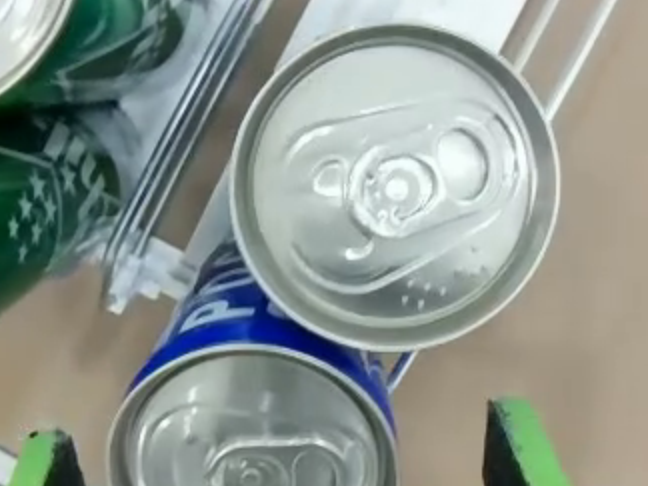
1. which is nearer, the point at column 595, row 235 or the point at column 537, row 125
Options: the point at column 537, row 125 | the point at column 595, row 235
the point at column 537, row 125
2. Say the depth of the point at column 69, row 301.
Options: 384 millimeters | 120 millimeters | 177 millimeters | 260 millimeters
260 millimeters
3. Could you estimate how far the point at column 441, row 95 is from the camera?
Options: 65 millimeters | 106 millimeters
106 millimeters
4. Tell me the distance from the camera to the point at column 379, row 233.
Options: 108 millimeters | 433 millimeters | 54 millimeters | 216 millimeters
108 millimeters
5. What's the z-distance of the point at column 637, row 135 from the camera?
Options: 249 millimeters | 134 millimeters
249 millimeters
